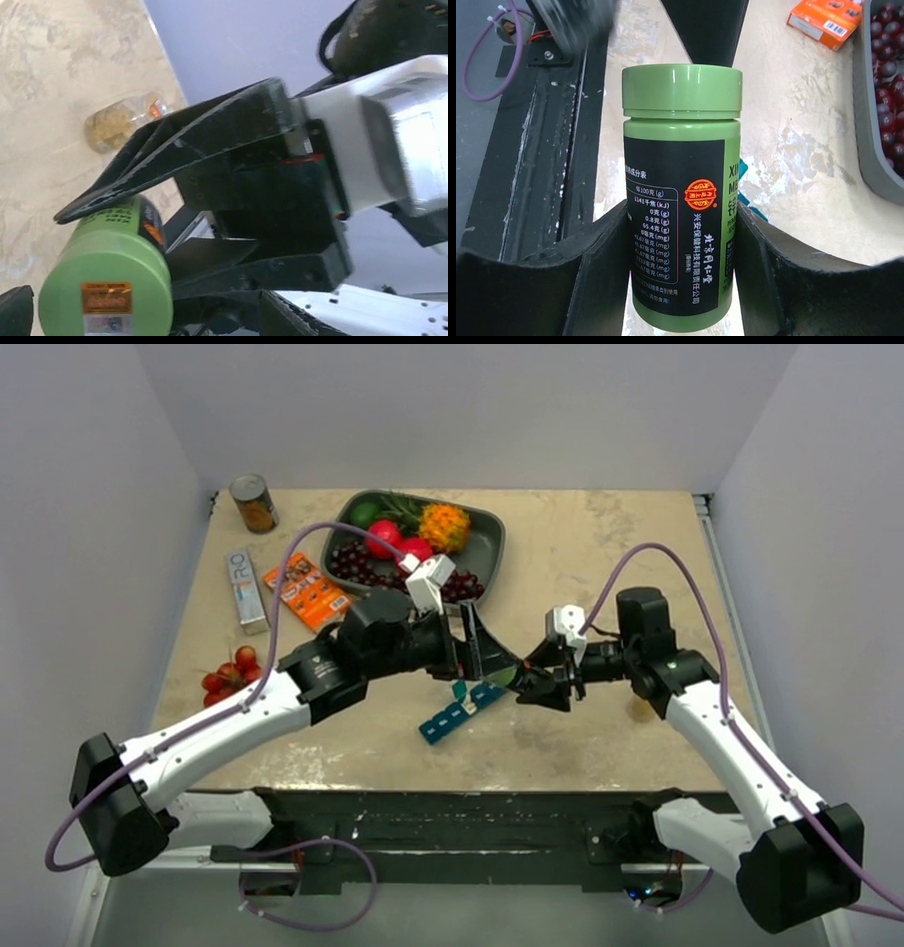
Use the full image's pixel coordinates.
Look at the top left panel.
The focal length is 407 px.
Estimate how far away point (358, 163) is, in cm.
17.4
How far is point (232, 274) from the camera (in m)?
0.205
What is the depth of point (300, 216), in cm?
19.3
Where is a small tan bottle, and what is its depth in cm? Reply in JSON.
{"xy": [122, 126], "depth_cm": 45.0}
